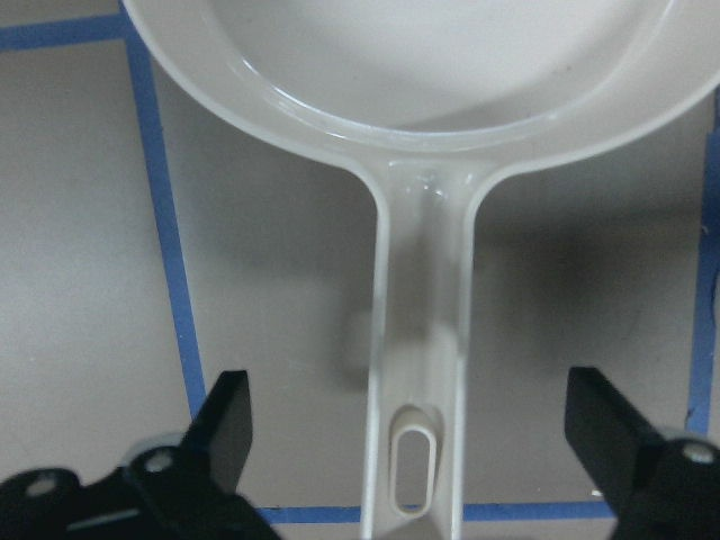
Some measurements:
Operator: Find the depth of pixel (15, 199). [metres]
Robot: 0.243
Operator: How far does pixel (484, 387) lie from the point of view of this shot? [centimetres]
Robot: 24.3
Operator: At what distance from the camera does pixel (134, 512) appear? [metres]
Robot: 0.087
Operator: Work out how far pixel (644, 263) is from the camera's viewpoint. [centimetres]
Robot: 23.0
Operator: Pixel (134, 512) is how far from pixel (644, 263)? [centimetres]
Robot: 22.0
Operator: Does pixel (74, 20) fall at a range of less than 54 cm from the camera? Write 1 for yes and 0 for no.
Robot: 1
